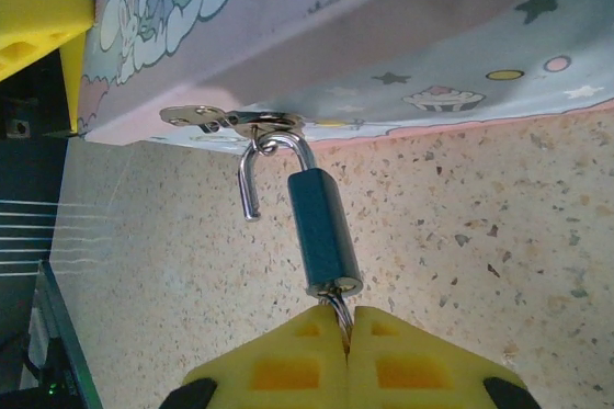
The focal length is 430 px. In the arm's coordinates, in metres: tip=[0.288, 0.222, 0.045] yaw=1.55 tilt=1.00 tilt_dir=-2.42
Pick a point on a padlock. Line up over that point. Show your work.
Padlock: pixel (322, 231)
Going straight down, the gripper lands at: (449, 316)
Gap right in the picture ≈ 0.001 m
Gap up in the picture ≈ 0.022 m
Picture right, in the arm's axes = (cos(yaw), sin(yaw)) = (cos(1.55), sin(1.55)) = (0.021, 1.000)
Picture up, in the arm's axes = (-sin(yaw), cos(yaw)) = (-1.000, 0.021)
Move = gap right × picture right + gap up × picture up = 0.001 × (0.021, 1.000) + 0.022 × (-1.000, 0.021) = (-0.022, 0.001) m
Goal = tip + move = (0.288, 0.222) + (-0.022, 0.001) = (0.266, 0.223) m
Distance to move = √((-0.022)² + 0.001²) = 0.022 m
Lined up already (within 0.02 m)? 0.022 ≥ 0.02, so no
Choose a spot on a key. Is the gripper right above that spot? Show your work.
Key: pixel (341, 308)
Going straight down, the gripper lands at: (449, 316)
Gap right in the picture ≈ 0.004 m
Gap up in the picture ≈ 0.006 m
Picture right, in the arm's axes = (cos(yaw), sin(yaw)) = (cos(1.55), sin(1.55)) = (0.021, 1.000)
Picture up, in the arm's axes = (-sin(yaw), cos(yaw)) = (-1.000, 0.021)
Move = gap right × picture right + gap up × picture up = 0.004 × (0.021, 1.000) + 0.006 × (-1.000, 0.021) = (-0.006, 0.004) m
Goal = tip + move = (0.288, 0.222) + (-0.006, 0.004) = (0.282, 0.226) m
Distance to move = √((-0.006)² + 0.004²) = 0.007 m
Lined up (within 0.02 m)? 0.007 < 0.02, so yes
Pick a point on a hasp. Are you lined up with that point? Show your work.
Hasp: pixel (226, 116)
Going straight down, the gripper lands at: (449, 316)
Gap right in the picture ≈ -0.018 m
Gap up in the picture ≈ 0.050 m
Picture right, in the arm's axes = (cos(yaw), sin(yaw)) = (cos(1.55), sin(1.55)) = (0.021, 1.000)
Picture up, in the arm's axes = (-sin(yaw), cos(yaw)) = (-1.000, 0.021)
Move = gap right × picture right + gap up × picture up = -0.018 × (0.021, 1.000) + 0.050 × (-1.000, 0.021) = (-0.050, -0.017) m
Goal = tip + move = (0.288, 0.222) + (-0.050, -0.017) = (0.238, 0.205) m
Distance to move = √((-0.050)² + (-0.017)²) = 0.053 m
Lined up (within 0.02 m)? 0.053 ≥ 0.02, so no
